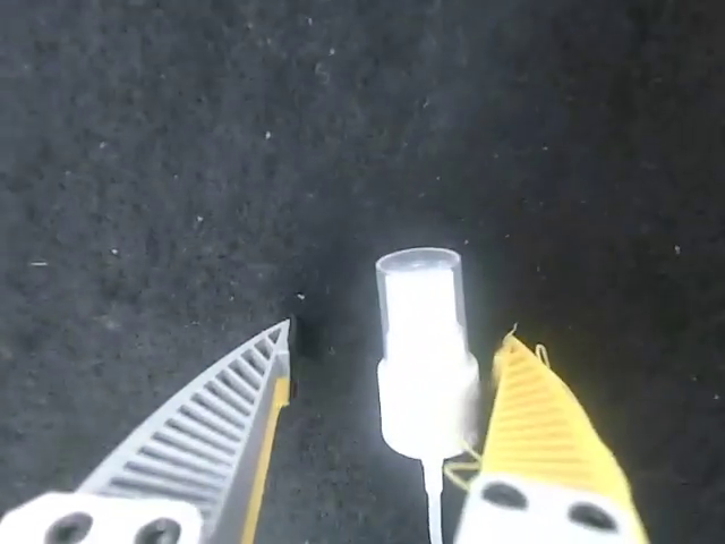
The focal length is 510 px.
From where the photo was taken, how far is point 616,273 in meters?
0.140

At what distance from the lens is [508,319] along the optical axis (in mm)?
144

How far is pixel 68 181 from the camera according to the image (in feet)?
0.447

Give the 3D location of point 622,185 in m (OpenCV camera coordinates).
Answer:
(0.070, -0.021, 0.133)

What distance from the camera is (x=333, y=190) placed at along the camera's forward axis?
13.5 cm

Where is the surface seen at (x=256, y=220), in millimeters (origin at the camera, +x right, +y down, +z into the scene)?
(-25, -12, 138)

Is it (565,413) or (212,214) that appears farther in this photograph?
(212,214)

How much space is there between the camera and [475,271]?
140 mm

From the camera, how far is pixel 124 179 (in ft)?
0.444

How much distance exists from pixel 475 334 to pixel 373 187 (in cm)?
5.1

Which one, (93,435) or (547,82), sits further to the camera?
(93,435)

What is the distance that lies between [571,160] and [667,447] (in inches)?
3.65

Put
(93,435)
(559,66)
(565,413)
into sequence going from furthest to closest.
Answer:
(93,435)
(559,66)
(565,413)

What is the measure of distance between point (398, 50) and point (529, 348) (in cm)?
8.8

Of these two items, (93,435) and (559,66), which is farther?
(93,435)

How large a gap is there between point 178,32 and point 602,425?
0.517ft

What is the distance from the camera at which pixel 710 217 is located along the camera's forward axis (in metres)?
0.135

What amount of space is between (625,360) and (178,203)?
0.131 metres

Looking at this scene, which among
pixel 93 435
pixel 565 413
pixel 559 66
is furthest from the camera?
pixel 93 435

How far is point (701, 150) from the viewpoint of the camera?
0.130m

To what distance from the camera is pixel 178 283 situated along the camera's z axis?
14.3 centimetres

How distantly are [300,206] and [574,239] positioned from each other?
0.073m

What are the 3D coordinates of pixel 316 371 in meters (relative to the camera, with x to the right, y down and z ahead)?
(-0.010, 0.031, 0.150)
